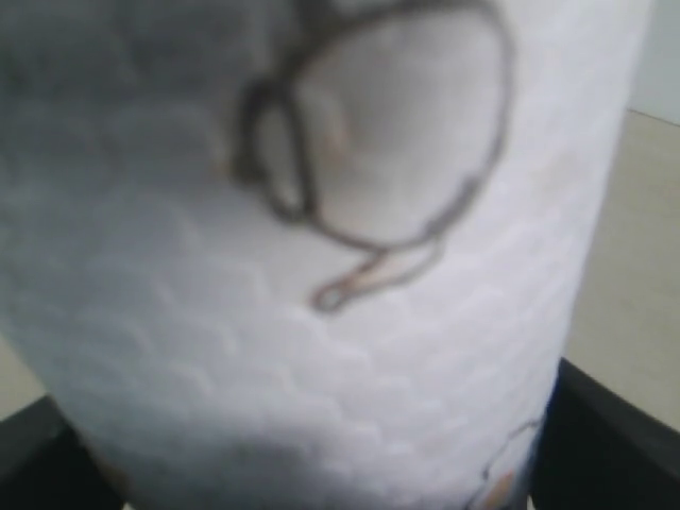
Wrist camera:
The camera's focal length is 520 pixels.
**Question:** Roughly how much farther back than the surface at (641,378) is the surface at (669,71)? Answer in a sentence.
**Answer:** Along the optical axis, the surface at (669,71) is offset behind the surface at (641,378) by 13.4 cm.

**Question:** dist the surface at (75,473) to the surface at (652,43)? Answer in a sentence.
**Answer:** From the surface at (75,473) to the surface at (652,43) it is 47.0 cm.

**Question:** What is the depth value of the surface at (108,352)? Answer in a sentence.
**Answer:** From the lens, the surface at (108,352) is about 5.6 cm away.

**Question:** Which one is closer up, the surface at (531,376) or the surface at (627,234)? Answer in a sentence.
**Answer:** In the comparison between the surface at (531,376) and the surface at (627,234), the closer to the camera is the surface at (531,376).

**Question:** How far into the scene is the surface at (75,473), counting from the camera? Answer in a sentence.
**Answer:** The range from the camera to the surface at (75,473) is 7.5 cm.

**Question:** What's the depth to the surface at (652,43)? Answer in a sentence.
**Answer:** The estimated depth of the surface at (652,43) from the camera is 40.7 cm.

